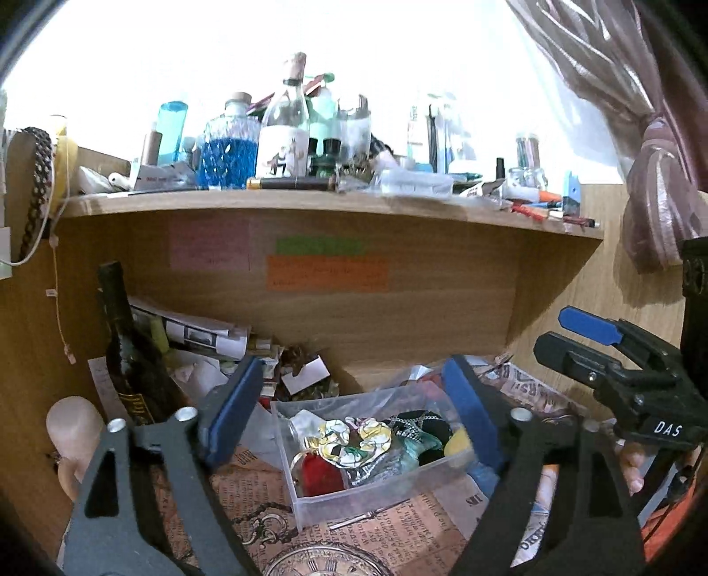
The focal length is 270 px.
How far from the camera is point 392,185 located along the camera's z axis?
0.686 ft

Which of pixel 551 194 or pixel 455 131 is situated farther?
pixel 455 131

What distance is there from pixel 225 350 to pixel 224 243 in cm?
18.1

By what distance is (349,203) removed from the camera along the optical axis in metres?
0.22

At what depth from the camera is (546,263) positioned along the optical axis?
447mm

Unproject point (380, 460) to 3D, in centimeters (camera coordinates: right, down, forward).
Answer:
(3.0, 19.4, 25.8)

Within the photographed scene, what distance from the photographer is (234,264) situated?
413mm

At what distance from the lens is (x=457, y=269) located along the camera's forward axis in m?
0.50

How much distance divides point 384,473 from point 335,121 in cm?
43.6

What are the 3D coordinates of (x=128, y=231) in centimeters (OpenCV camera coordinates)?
(-38.3, -9.4, 33.9)

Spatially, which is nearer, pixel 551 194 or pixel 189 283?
pixel 551 194

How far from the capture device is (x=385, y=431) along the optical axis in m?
0.28

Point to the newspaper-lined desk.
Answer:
(398, 527)

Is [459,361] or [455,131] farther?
[455,131]

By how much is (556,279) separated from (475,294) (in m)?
0.18

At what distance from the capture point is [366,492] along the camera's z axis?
0.21 m

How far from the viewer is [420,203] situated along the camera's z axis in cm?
22.9

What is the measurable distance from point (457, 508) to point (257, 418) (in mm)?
298
